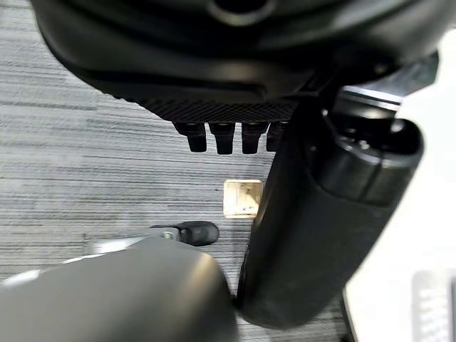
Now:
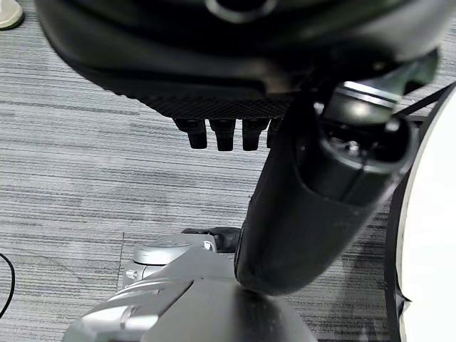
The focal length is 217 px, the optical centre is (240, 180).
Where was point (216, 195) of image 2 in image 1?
[182, 190]
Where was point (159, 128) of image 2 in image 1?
[119, 123]
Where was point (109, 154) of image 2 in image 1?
[64, 152]
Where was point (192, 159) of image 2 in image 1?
[155, 155]
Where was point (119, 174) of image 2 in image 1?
[76, 172]
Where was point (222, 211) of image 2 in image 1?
[189, 206]
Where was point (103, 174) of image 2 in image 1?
[59, 173]
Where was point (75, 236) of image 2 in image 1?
[30, 240]
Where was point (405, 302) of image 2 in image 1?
hidden
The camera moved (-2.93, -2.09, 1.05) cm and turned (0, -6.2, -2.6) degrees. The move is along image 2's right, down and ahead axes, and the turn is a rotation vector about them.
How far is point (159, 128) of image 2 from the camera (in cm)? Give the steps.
Match in image 1: (119, 123)
Lens distortion: small
With the camera's turn undone = (119, 123) rotated by (0, 6.2, 2.6) degrees = (151, 121)
Disparity in x = 151 − 159 = -8 px, too small to triangulate
Estimated depth ≈ 63.4 cm
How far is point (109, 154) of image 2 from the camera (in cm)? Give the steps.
Match in image 1: (64, 152)
Lens distortion: small
With the camera's turn undone = (64, 152) rotated by (0, 6.2, 2.6) degrees = (101, 147)
Disparity in x = 101 − 109 = -8 px, too small to triangulate
Estimated depth ≈ 61.4 cm
